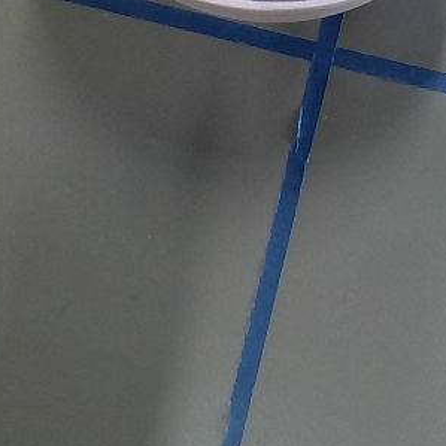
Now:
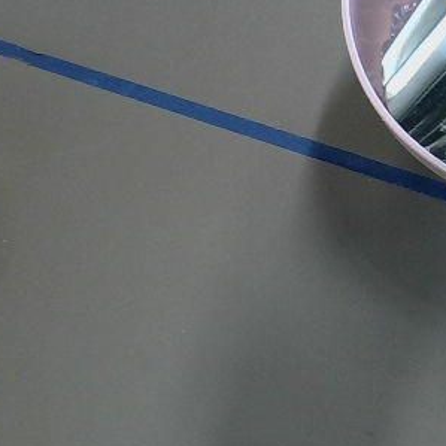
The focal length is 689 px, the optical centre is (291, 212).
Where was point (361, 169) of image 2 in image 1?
[95, 2]
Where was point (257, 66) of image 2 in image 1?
out of view
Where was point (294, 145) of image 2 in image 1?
out of view
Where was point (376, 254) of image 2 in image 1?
[121, 100]
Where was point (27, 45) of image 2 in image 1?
out of view
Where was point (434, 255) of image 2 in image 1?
[187, 95]
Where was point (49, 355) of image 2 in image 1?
out of view
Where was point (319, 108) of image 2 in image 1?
out of view
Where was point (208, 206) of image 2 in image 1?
out of view
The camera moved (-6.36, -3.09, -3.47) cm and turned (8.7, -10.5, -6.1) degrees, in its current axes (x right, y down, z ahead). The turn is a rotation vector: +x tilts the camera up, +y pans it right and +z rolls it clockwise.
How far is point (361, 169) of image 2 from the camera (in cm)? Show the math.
Same point in image 1: (95, 2)
Lens distortion: small
Without the rotation = (95, 2) rotated by (-8.7, 10.5, 6.1) degrees = (247, 105)
Shift in x = 247 - 361 = -114 px
Pixels from centre = 247 - 291 = -44 px
Depth = (focal length * move right - pixels from centre * move ahead) / shift = (689 * (-6.36) - (-44) * (-3.47)) / (-114) = (-4382.04 - 152.68) / (-114) = -4534.72 / (-114) = 39.8 cm
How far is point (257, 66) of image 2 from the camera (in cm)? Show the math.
Same point in image 1: out of view, so can't triangulate
Depth by eye ~ 41.8 cm
